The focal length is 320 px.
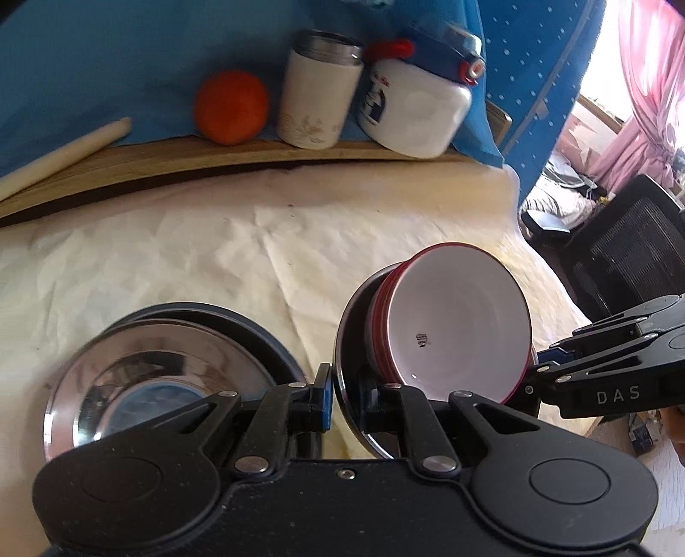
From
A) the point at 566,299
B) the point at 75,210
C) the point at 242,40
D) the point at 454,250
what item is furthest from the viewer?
the point at 566,299

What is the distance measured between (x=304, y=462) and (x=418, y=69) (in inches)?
12.48

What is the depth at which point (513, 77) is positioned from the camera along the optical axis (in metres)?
0.37

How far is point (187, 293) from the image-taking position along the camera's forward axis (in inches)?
9.13

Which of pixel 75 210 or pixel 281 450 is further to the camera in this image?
pixel 75 210

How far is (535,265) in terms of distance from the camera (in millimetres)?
374

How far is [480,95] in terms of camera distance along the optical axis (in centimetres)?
27.4

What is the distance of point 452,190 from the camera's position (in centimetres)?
37.0

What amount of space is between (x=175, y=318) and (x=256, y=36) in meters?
0.24

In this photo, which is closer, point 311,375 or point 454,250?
point 454,250

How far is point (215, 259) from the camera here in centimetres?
25.6

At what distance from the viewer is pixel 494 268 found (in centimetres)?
15.5

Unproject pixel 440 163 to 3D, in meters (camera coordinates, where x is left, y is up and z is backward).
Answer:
(-0.117, 0.160, -0.360)

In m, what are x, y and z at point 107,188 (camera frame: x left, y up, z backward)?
(0.234, 0.104, -0.238)

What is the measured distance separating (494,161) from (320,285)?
0.29 meters

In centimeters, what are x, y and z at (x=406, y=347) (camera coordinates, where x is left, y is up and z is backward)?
(-3.1, -2.7, -16.2)

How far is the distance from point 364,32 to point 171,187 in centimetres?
25.0

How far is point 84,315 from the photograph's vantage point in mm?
192

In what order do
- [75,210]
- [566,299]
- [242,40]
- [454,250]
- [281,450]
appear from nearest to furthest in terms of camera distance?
1. [281,450]
2. [454,250]
3. [242,40]
4. [75,210]
5. [566,299]

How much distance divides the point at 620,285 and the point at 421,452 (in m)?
1.00

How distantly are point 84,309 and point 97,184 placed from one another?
10.8 cm

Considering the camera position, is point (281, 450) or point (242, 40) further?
point (242, 40)

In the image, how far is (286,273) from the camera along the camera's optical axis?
268mm
